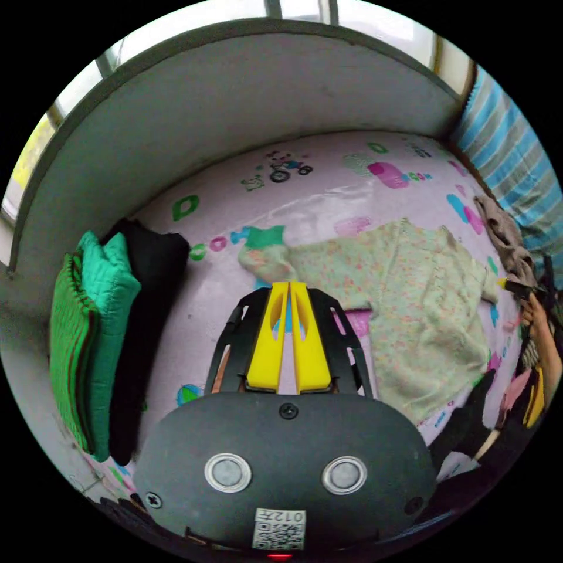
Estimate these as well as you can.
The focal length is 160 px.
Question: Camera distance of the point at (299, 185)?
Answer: Depth: 34.8 cm.

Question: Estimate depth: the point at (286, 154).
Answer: The camera is 39.4 cm from the point at (286, 154).

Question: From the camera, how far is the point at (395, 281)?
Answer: The point at (395, 281) sits about 26.6 cm away.

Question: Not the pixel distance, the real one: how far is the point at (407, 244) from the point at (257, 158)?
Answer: About 46.0 cm, straight-line.

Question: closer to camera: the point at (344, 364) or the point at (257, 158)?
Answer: the point at (344, 364)

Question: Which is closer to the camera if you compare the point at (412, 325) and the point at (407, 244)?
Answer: The point at (412, 325) is closer to the camera.

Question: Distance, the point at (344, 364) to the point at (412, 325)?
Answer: Close to 26.9 cm.

